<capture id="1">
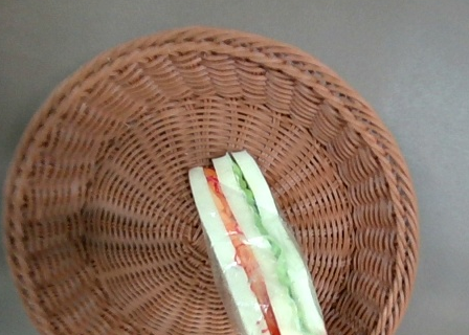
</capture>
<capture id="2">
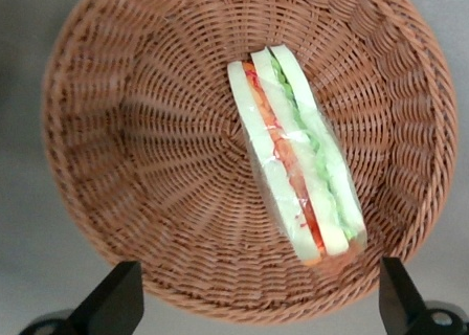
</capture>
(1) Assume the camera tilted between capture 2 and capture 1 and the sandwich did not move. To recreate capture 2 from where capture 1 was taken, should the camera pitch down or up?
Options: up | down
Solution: down
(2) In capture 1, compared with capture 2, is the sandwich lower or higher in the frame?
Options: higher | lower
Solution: lower
